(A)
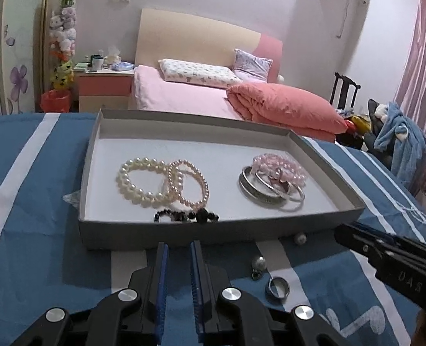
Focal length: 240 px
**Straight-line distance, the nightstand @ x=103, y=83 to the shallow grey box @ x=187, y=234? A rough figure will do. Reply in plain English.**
About 185 cm apart.

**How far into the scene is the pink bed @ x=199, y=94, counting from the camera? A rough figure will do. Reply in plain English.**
Roughly 156 cm.

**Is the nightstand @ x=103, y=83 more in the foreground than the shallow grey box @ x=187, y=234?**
No

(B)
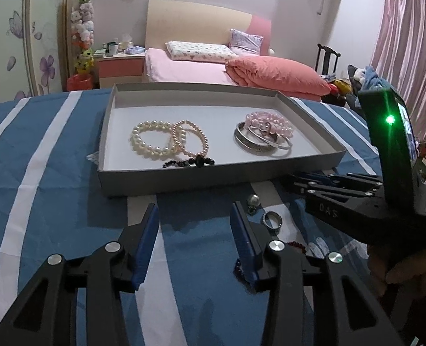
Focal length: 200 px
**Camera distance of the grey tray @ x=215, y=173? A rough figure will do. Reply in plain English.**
The depth is 19 cm.

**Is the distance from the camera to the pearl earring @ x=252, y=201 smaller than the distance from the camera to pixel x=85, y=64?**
Yes

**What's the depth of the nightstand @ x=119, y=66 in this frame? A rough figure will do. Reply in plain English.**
Approximately 152 cm.

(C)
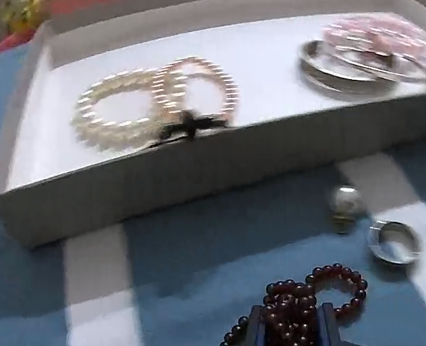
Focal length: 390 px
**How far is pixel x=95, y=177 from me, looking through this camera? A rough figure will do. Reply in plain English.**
Roughly 14 cm from the viewpoint.

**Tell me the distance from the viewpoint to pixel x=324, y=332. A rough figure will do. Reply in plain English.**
Somewhere near 9 cm.

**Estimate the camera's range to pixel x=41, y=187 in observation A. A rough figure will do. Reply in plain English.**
19 cm.

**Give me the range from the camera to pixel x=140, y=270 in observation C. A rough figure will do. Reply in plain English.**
15 cm from the camera.

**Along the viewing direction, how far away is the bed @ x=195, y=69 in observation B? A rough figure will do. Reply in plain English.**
Approximately 143 cm.

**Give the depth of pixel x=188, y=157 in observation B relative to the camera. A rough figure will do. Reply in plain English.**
Depth: 23 cm.

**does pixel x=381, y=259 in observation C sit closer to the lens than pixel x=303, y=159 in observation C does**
Yes

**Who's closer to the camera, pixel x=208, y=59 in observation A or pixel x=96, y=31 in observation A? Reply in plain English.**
Pixel x=96, y=31 in observation A, it seems.

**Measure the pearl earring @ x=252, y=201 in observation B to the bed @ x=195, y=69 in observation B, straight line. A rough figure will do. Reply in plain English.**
It's about 149 cm.

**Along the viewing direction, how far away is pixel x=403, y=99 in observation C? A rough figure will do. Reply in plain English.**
Its depth is about 15 cm.

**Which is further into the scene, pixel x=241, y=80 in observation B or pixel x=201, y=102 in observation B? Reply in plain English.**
Pixel x=241, y=80 in observation B, it's more distant.

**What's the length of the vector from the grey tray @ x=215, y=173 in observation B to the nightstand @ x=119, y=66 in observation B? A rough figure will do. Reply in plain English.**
Straight line: 185 cm.

